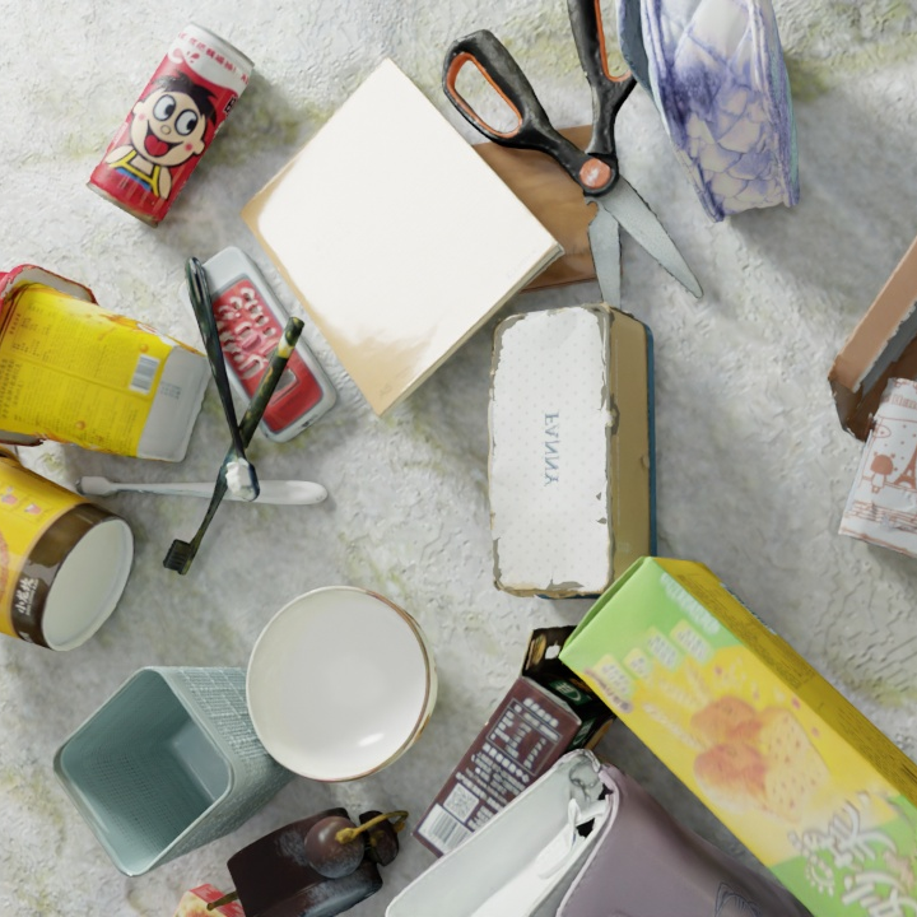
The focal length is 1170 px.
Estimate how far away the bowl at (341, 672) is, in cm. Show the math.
Edges: (338, 585), (338, 783)
Physical size across the view ≈ 11.9 cm
Size in pixels = 783 − 585 = 198 px
Depth = focal length × physical size / size in pixels = 1170 × 11.9 / 198 = 70.3 cm
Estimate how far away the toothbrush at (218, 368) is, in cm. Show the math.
Edges: (191, 257), (234, 449)
Physical size across the view ≈ 12.7 cm
Size in pixels = √((234 − 191)² + (449 − 257)²) = 197 px
Depth = focal length × physical size / size in pixels = 1170 × 12.7 / 197 = 75.4 cm
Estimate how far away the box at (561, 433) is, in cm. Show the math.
Edges: (574, 305), (572, 598)
Physical size across the view ≈ 17.1 cm
Size in pixels = √((574 − 572)² + (598 − 305)²) = 293 px
Depth = focal length × physical size / size in pixels = 1170 × 17.1 / 293 = 68.3 cm
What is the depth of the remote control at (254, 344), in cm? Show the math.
Edges: (207, 259), (302, 431)
Physical size across the view ≈ 13.1 cm
Size in pixels = √((302 − 207)² + (431 − 259)²) = 196 px
Depth = focal length × physical size / size in pixels = 1170 × 13.1 / 196 = 78.2 cm
